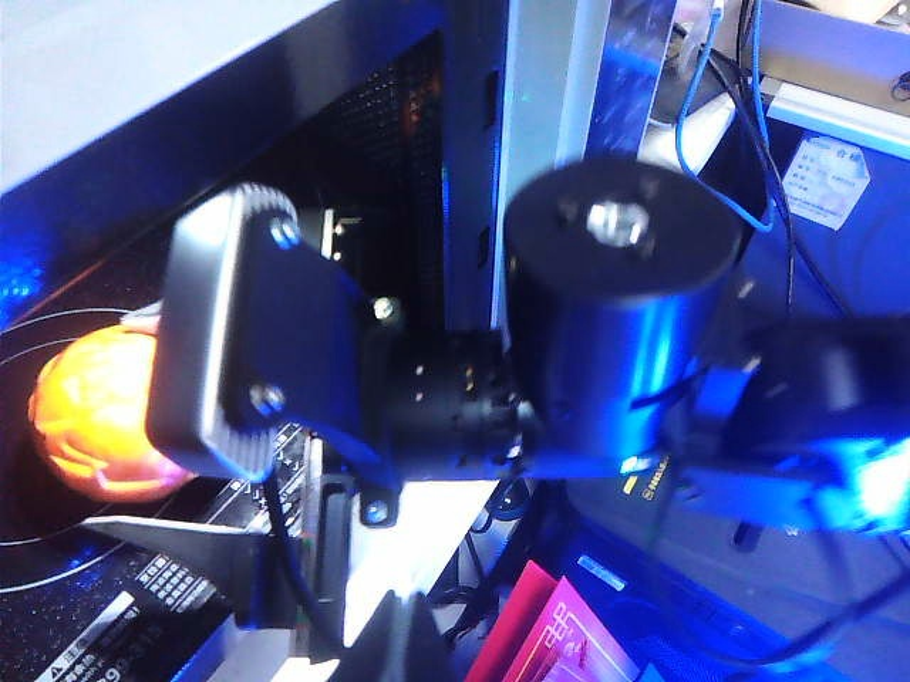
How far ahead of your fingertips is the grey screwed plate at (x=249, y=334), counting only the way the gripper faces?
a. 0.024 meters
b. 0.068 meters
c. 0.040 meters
b.
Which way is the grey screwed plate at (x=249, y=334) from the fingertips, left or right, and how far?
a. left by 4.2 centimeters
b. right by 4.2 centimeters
a.
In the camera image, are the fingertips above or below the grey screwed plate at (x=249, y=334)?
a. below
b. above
a.
